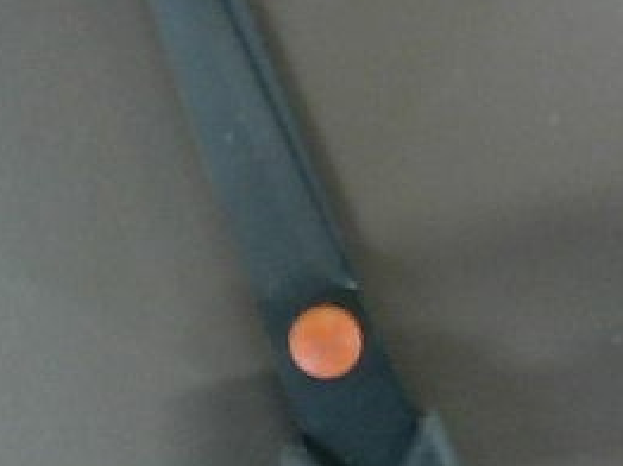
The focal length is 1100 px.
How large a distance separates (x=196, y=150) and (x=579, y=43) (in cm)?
5.3

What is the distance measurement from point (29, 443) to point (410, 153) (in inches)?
2.69

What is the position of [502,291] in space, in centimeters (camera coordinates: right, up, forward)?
(2.6, -0.8, 15.3)

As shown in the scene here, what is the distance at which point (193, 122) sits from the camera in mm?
145

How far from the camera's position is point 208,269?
0.499 feet

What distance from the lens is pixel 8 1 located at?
0.145 meters

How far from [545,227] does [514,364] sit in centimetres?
2.0

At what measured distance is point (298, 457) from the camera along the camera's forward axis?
0.152 metres

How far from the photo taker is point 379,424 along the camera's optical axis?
0.499 feet

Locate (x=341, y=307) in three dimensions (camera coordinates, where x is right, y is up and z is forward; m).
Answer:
(0.004, -0.010, 0.149)

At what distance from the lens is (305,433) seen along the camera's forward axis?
6.02 inches

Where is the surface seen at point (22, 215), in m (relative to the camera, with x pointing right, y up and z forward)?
(-0.040, 0.002, 0.150)

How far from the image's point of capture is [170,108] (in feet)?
0.484

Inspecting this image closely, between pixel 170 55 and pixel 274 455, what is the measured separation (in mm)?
58

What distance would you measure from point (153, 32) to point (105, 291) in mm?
36

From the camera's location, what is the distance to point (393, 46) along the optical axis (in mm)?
146

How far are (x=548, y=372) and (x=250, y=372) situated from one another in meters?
0.041

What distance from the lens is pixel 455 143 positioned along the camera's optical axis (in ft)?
0.487
